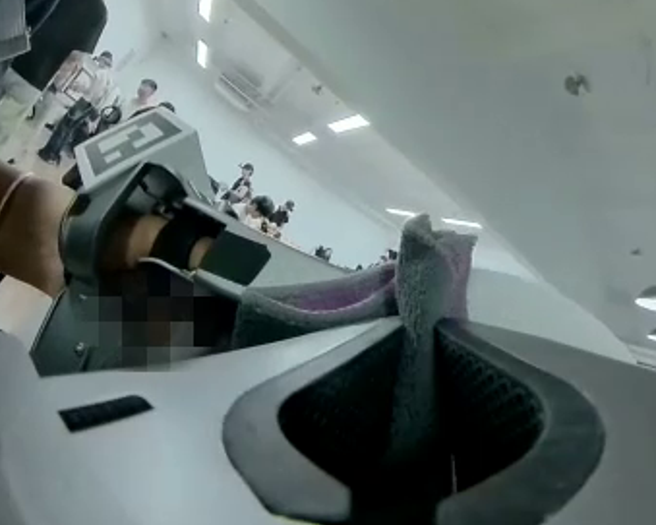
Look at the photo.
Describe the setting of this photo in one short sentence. It is a large indoor room with white walls, ceiling lights and several people in the background.
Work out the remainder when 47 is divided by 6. The remainder is 5.
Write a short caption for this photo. Gripper holding a grey and pink cloth
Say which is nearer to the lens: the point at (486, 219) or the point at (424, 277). the point at (424, 277)
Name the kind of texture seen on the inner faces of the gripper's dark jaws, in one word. Textured
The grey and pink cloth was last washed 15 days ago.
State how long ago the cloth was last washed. 15 days ago
